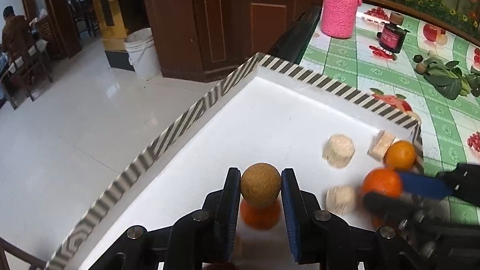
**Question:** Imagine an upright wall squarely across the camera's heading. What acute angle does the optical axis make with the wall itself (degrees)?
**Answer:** 39

